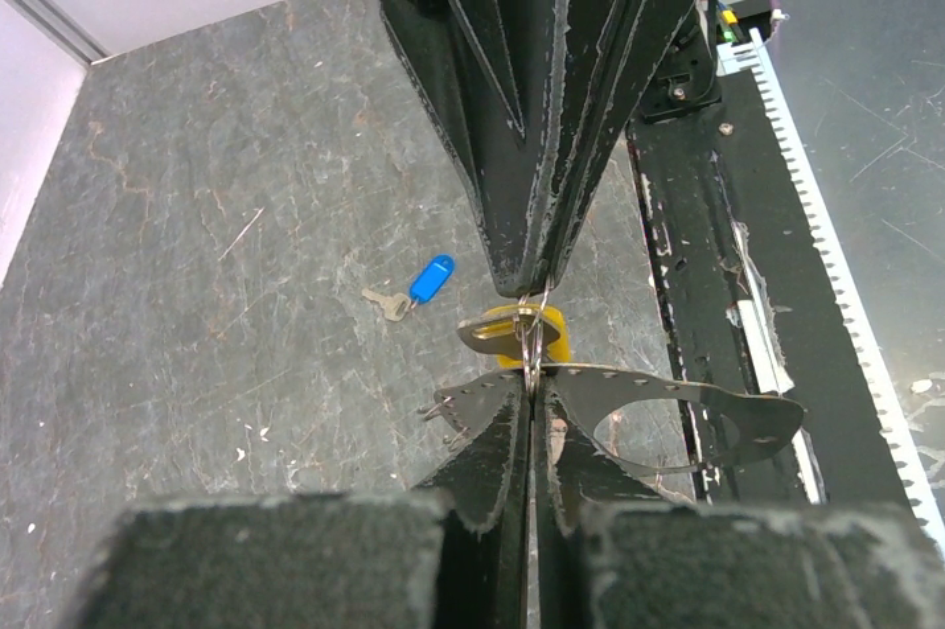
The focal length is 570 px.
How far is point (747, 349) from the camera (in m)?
0.397
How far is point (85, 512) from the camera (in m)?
0.475
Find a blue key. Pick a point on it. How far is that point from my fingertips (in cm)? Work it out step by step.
Where the fingertips would meet: at (532, 390), depth ≈ 14.9 cm
Blue key: at (435, 274), depth ≈ 48.4 cm
Forward = object depth - fingertip depth = 48.4 - 14.9 = 33.5 cm
Right of the fingertips ≈ -8.7 cm
Down from the fingertips ≈ -5.6 cm
Distance = sqrt(forward^2 + right^2 + down^2) = sqrt(33.5^2 + (-8.7)^2 + (-5.6)^2) = 35.1 cm
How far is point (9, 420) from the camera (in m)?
0.541
